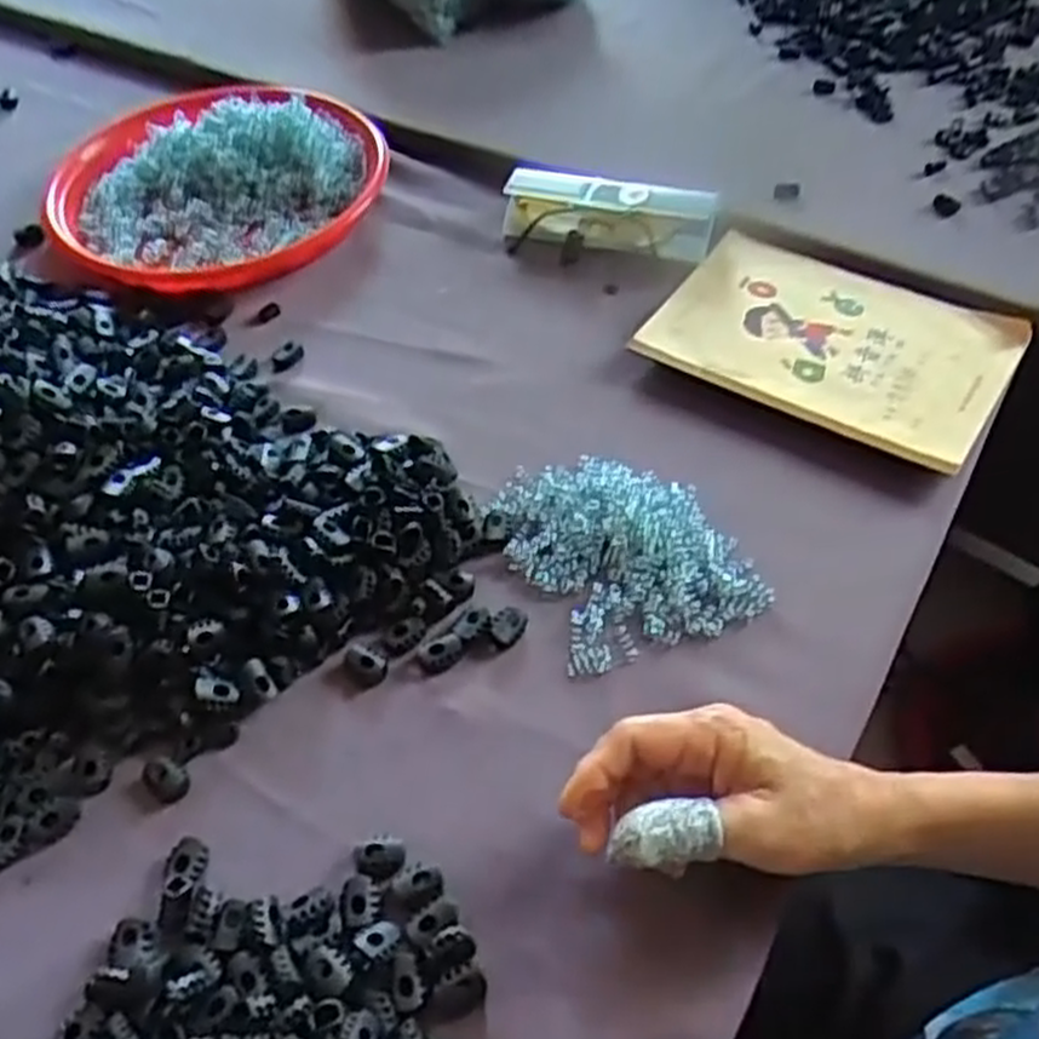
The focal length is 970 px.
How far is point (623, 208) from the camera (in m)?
0.665
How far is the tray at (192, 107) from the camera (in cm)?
73.5
